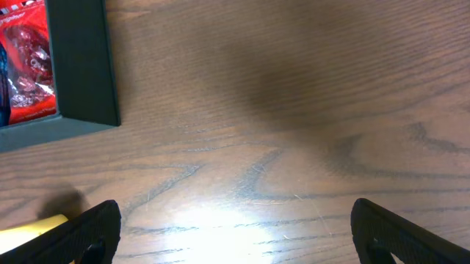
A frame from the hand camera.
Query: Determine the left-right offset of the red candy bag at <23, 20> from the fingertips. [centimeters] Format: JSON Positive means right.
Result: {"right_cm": -21.0}
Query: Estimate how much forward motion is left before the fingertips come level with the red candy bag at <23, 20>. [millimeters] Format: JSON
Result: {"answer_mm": 187}
